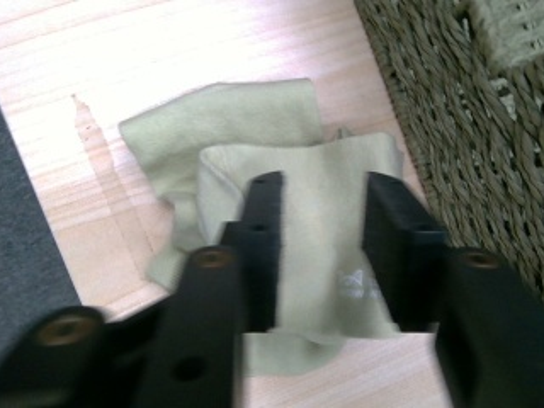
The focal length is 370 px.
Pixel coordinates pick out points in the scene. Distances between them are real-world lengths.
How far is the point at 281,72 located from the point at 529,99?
10.7cm

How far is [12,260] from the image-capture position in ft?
2.52

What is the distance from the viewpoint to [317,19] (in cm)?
17.7

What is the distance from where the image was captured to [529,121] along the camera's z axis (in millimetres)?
104

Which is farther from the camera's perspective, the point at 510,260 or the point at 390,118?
the point at 390,118

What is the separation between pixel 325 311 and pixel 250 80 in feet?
0.36

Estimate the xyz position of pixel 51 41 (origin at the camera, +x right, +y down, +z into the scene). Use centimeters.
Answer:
(-9.7, -7.2, 16.9)

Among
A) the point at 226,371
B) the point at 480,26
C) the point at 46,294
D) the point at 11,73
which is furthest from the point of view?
the point at 46,294

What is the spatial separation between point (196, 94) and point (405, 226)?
0.349ft

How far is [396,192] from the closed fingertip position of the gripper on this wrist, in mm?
21

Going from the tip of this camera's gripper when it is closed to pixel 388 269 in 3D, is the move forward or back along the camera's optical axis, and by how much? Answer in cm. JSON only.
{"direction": "back", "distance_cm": 2.4}

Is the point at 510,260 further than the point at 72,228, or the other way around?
the point at 72,228

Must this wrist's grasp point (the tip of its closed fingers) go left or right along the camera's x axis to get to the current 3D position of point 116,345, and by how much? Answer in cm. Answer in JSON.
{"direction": "left", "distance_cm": 4.5}

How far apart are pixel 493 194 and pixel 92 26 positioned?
18.3cm

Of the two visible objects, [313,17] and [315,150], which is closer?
[315,150]

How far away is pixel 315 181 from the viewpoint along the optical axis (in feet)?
0.50

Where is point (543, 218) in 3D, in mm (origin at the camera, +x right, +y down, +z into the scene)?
(88, 5, 112)

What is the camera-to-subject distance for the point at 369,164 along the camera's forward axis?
146mm

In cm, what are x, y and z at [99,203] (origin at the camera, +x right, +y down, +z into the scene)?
(-7.6, 0.0, 17.0)

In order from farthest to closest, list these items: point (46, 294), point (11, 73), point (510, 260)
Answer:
1. point (46, 294)
2. point (11, 73)
3. point (510, 260)

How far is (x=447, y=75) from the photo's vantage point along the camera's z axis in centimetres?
13.2

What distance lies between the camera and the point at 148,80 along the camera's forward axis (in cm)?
17.2

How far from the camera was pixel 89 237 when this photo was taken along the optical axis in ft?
0.56

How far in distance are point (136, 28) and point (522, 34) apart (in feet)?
0.51

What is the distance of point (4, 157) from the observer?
0.77m

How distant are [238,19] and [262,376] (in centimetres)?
16.8

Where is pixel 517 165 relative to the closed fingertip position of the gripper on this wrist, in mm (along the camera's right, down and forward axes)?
(62, -15, 4)
